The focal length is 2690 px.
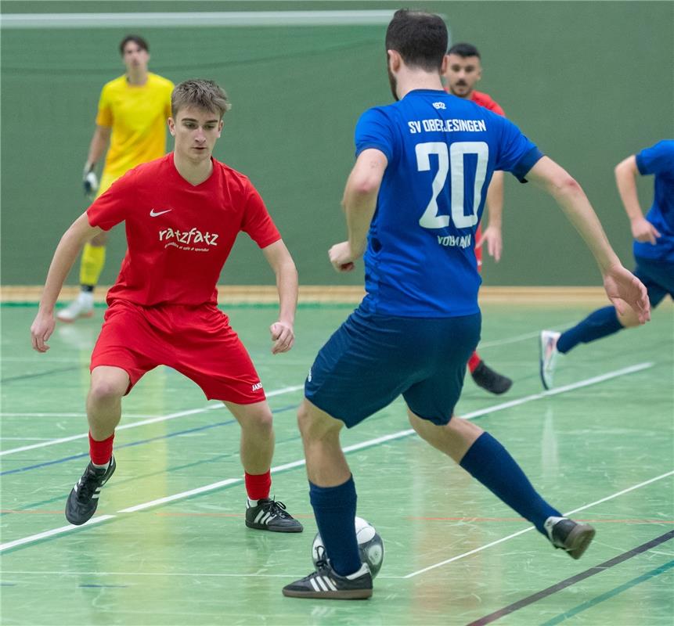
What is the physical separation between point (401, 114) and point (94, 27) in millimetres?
21519

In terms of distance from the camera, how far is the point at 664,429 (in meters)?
15.8

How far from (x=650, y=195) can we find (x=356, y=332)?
20.7 m

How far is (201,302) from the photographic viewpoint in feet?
37.6

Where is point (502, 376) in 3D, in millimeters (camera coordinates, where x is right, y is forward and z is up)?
(1110, 18000, -427)

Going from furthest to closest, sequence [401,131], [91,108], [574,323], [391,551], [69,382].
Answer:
[91,108], [574,323], [69,382], [391,551], [401,131]

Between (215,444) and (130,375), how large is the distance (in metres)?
4.06

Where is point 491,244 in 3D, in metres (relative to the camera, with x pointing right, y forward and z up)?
(1.02, 17.67, 0.45)

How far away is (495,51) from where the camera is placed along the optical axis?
29.7 m

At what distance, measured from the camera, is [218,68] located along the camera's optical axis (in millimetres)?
29656

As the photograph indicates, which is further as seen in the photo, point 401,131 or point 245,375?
point 245,375

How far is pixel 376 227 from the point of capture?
29.1 ft

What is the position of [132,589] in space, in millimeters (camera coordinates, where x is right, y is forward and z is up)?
(-723, 9523, -979)

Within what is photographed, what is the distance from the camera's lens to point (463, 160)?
29.0 ft

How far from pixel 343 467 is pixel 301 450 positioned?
18.3 ft

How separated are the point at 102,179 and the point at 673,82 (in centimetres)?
704

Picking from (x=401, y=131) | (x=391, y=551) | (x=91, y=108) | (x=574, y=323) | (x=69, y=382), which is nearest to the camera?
(x=401, y=131)

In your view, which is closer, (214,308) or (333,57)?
(214,308)

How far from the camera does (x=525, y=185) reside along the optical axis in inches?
1167

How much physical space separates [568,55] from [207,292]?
18.6 m

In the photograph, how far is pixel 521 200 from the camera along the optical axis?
1177 inches

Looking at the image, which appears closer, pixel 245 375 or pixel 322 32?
pixel 245 375

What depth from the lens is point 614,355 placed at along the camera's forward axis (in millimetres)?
21953
